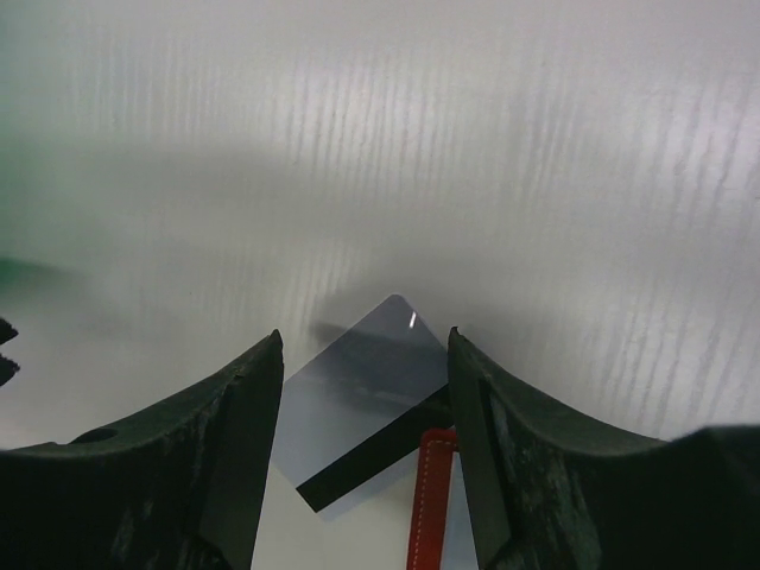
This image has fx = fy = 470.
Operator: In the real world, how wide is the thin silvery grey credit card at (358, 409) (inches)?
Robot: about 2.1 inches
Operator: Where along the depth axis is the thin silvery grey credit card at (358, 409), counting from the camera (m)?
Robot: about 0.166 meters
